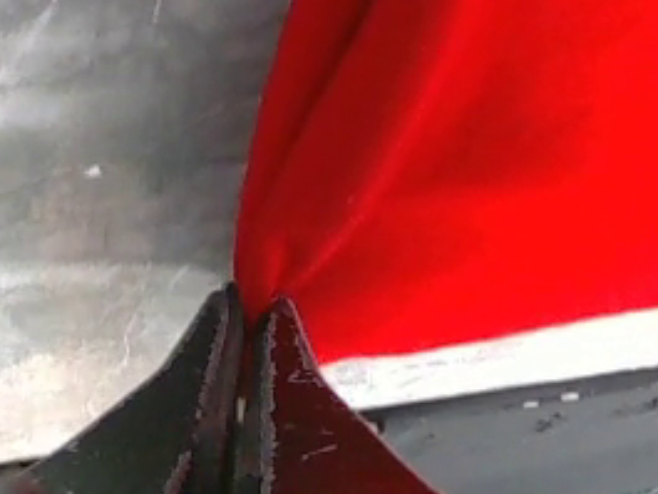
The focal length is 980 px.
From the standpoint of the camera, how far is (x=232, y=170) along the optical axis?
0.140m

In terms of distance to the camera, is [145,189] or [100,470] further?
[145,189]

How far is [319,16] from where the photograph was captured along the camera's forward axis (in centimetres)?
12.0

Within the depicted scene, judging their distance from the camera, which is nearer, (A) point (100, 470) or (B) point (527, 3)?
(A) point (100, 470)

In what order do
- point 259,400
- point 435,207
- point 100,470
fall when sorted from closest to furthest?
point 100,470
point 259,400
point 435,207

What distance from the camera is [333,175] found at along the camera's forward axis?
0.136 meters

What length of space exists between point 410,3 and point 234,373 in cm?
5.0

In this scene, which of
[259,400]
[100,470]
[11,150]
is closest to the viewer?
[100,470]

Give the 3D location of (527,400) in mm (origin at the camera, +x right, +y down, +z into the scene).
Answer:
(47, 36, 235)

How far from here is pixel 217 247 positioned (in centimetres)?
15.4

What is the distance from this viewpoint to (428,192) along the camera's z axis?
14.9 centimetres

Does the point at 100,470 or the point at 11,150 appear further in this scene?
the point at 11,150

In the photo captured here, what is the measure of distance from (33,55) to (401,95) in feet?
0.152

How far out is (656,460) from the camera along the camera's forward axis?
0.288 metres

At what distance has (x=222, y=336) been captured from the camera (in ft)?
0.400

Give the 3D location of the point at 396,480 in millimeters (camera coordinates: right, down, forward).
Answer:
(6, 20, 83)

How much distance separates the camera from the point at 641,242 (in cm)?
17.7

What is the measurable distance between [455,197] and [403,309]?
0.026 metres

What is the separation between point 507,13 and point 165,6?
0.146ft

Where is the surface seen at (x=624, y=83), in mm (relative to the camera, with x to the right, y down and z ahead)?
(43, -24, 142)

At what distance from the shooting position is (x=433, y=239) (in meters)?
0.157

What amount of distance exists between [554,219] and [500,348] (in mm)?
55
